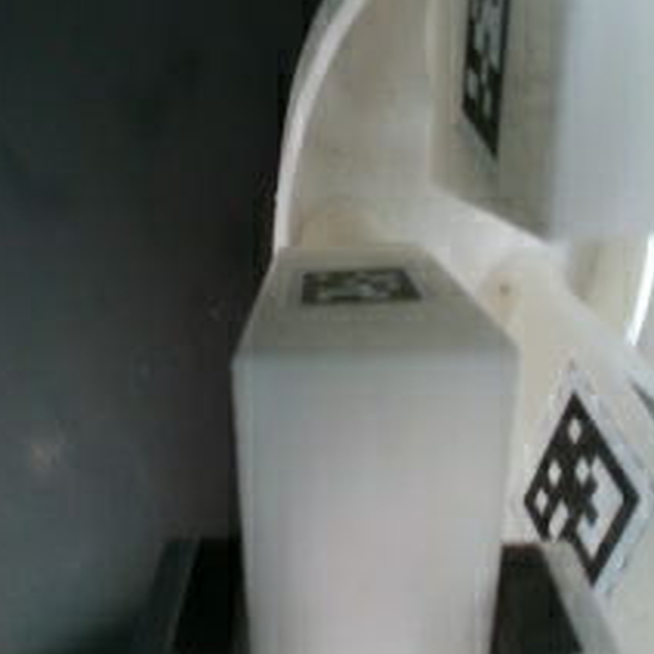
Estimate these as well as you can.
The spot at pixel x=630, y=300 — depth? 13.3 cm
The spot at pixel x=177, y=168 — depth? 15.1 cm
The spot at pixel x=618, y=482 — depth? 9.9 cm
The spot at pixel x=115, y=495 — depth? 18.1 cm
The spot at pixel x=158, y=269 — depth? 15.9 cm
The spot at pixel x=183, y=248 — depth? 15.7 cm
